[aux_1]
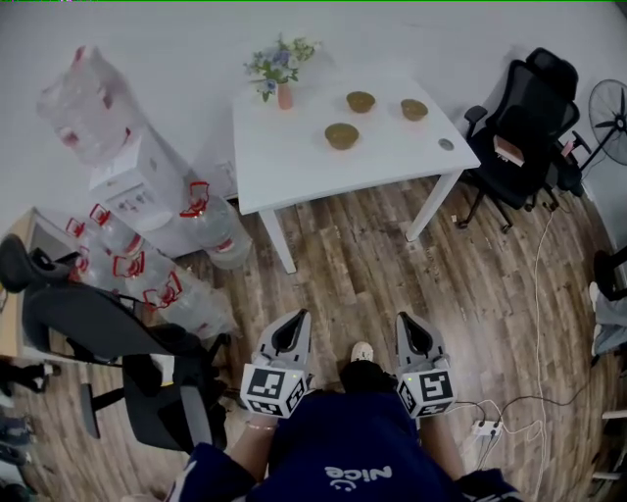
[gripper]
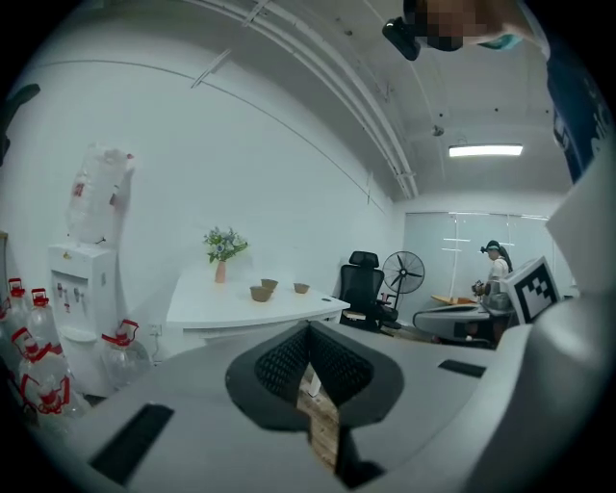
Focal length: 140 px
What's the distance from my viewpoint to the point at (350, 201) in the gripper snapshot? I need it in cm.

186.6

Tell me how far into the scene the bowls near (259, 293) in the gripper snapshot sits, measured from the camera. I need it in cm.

64.4

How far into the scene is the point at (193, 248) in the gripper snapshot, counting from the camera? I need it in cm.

77.4

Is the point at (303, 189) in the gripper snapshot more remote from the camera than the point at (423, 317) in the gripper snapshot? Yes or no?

yes

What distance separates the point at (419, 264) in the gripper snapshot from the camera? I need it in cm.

231.3

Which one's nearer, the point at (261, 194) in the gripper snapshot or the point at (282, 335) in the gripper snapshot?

point at (282, 335) in the gripper snapshot

